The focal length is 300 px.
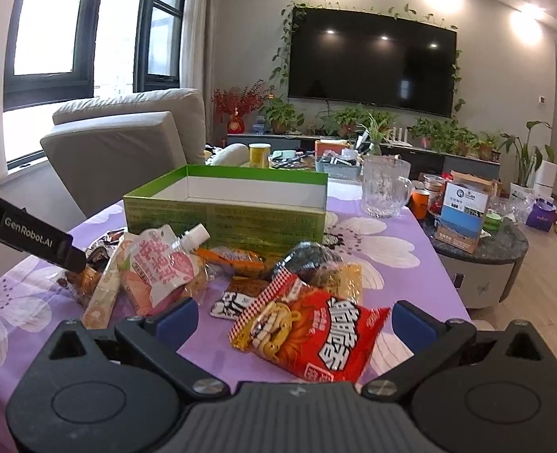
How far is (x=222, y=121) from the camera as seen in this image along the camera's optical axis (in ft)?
8.76

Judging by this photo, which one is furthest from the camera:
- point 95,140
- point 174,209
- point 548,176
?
point 548,176

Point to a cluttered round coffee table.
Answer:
[488,252]

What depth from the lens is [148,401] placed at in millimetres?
48

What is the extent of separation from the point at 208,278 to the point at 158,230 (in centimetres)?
7.7

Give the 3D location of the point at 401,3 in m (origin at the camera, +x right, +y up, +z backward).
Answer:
(1.104, 2.094, -2.009)

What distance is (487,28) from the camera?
1.90 meters

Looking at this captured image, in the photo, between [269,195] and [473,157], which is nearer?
[269,195]

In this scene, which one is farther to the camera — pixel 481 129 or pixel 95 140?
pixel 481 129

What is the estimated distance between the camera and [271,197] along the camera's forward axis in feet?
1.78

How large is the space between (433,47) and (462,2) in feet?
2.31

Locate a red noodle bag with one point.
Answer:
(312,332)

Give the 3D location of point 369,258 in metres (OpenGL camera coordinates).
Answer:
(0.117, -0.041, -0.371)

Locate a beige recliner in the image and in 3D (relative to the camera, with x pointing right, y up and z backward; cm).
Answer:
(125, 140), at (-43.2, 23.9, -73.3)

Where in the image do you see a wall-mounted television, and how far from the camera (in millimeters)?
(372, 61), 2288 millimeters

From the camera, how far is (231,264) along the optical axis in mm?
289

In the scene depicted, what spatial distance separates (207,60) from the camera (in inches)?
92.56

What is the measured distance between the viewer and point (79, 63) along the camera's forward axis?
119.2 cm

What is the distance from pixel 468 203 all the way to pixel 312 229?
659 millimetres

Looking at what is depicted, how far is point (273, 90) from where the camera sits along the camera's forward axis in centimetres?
256.0

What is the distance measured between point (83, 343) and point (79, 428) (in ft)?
0.12
